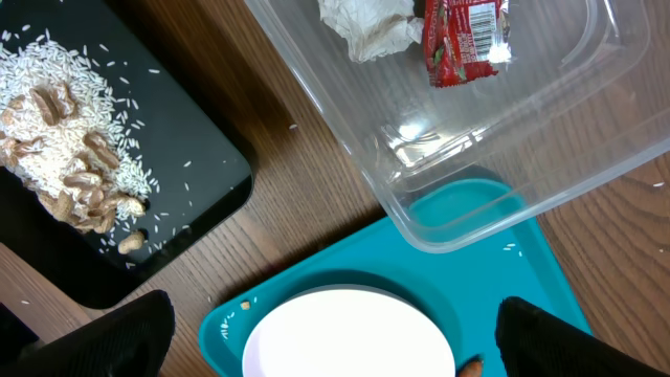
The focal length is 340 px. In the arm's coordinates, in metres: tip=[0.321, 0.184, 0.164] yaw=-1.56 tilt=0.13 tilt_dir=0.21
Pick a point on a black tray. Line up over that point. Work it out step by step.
Black tray: pixel (180, 137)
Spot straight below the gripper: (340, 159)
Gap right in the image ≈ -0.120 m
Gap up in the image ≈ 0.016 m
Image right, in the arm's axes = (cos(yaw), sin(yaw)) = (cos(-1.56), sin(-1.56)) = (0.011, -1.000)
Image up, in the arm's axes = (-sin(yaw), cos(yaw)) = (1.000, 0.011)
Move = gap right * image right + gap up * image up = -0.120 * (0.011, -1.000) + 0.016 * (1.000, 0.011) = (0.015, 0.120) m
Target = tip + move = (0.321, 0.184) + (0.015, 0.120) = (0.336, 0.304) m
Length of the move = sqrt(0.015^2 + 0.120^2) = 0.121 m
Lined up before the move (within 0.02 m)? 0.121 >= 0.02, so no
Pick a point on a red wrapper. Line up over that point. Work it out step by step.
Red wrapper: pixel (462, 31)
Spot straight below the gripper: (340, 159)
Gap right in the image ≈ 0.071 m
Gap up in the image ≈ 0.086 m
Image right, in the arm's axes = (cos(yaw), sin(yaw)) = (cos(-1.56), sin(-1.56)) = (0.011, -1.000)
Image up, in the arm's axes = (-sin(yaw), cos(yaw)) = (1.000, 0.011)
Move = gap right * image right + gap up * image up = 0.071 * (0.011, -1.000) + 0.086 * (1.000, 0.011) = (0.087, -0.070) m
Target = tip + move = (0.321, 0.184) + (0.087, -0.070) = (0.408, 0.114) m
Length of the move = sqrt(0.087^2 + (-0.070)^2) = 0.112 m
Lined up before the move (within 0.02 m)? 0.112 >= 0.02, so no
